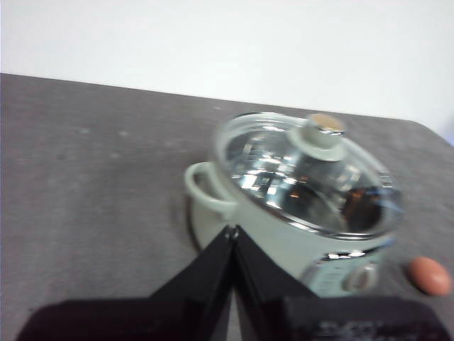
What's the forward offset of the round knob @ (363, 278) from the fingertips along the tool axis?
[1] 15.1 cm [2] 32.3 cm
1
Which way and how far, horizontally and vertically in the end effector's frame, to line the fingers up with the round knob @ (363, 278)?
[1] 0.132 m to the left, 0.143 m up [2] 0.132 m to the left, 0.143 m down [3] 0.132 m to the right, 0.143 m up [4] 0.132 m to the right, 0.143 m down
4
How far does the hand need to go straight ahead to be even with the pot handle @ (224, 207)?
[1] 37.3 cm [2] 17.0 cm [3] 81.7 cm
2
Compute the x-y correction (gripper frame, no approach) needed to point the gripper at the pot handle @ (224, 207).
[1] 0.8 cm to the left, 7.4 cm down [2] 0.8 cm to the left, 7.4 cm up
1
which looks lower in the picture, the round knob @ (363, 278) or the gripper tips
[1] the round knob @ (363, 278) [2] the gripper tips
1
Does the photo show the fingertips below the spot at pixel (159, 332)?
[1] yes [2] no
2
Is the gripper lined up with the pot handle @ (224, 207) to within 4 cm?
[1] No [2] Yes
1
